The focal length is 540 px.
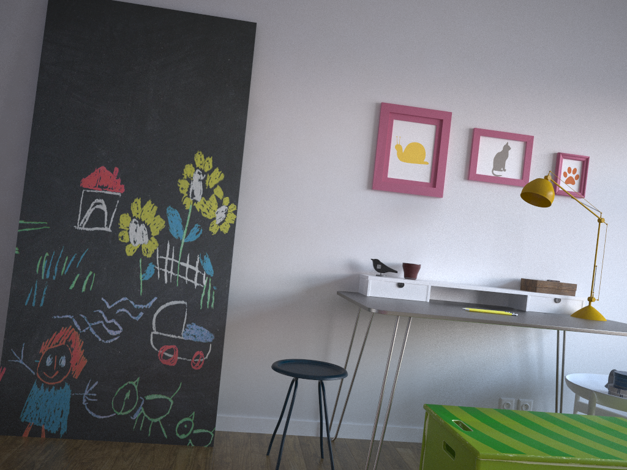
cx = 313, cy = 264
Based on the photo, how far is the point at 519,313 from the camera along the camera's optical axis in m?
2.47

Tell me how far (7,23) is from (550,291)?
2.90m

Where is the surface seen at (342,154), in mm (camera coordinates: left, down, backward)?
(-147, -557, -2737)

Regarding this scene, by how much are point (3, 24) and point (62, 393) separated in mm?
1720

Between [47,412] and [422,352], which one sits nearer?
[47,412]

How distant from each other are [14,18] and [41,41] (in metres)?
0.15

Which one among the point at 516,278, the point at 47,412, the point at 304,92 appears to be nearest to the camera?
the point at 47,412

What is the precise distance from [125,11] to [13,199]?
40.4 inches

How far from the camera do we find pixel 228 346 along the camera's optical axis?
2.70 meters

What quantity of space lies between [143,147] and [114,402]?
1172 millimetres

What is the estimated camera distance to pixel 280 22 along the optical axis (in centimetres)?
267

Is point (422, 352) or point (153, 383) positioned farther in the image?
point (422, 352)

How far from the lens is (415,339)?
9.25 ft

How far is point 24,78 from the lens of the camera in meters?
2.53

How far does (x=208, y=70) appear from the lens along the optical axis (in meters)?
2.58

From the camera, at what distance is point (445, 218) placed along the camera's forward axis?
282 centimetres

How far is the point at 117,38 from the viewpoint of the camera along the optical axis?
8.30 ft

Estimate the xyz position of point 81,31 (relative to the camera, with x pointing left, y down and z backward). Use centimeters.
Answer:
(107, -108, -251)

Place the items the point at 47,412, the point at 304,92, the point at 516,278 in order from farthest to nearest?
1. the point at 516,278
2. the point at 304,92
3. the point at 47,412

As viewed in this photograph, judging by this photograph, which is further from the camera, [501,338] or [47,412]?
[501,338]

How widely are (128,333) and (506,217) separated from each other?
1979 mm

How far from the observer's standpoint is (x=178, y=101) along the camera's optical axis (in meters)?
2.55

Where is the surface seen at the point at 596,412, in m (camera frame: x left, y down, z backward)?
(-1.38, 0.72, -2.64)
